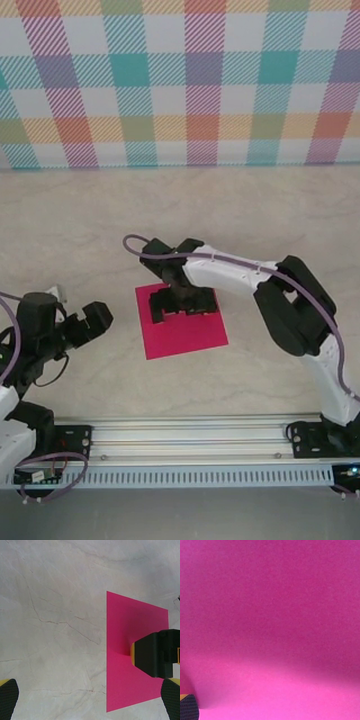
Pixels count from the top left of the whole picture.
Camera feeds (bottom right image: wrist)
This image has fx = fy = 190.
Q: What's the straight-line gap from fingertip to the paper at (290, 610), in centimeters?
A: 4.7 cm
